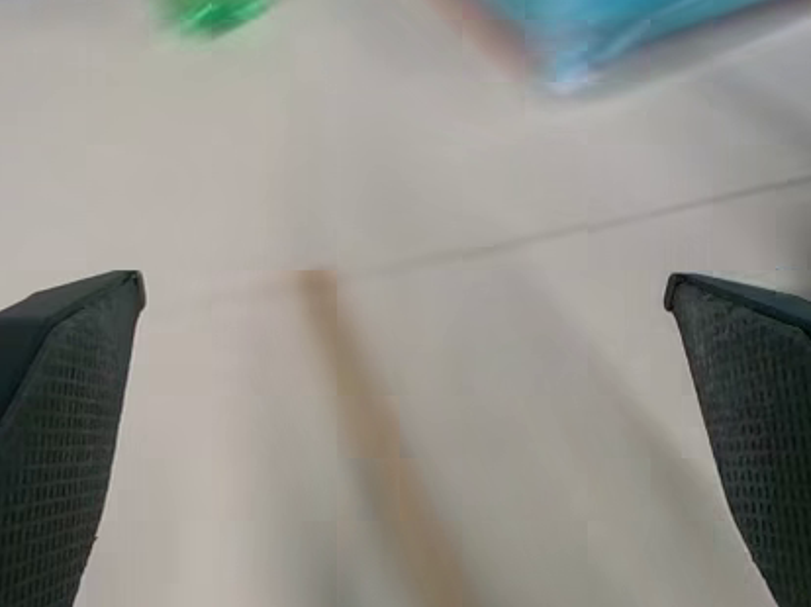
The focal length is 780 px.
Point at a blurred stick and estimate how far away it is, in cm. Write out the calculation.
Location: (379, 457)
Endpoints: (373, 504), (424, 484)
Size in the image = √((424 - 373)² + (504 - 484)²) = 55 px
Physical size ≈ 1.4 cm
Distance = focal length · physical size / size in the image = 780 · 1.4 / 55 = 19.9 cm
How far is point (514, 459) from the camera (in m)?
0.201
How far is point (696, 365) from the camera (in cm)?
9.7
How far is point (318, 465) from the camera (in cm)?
20.9
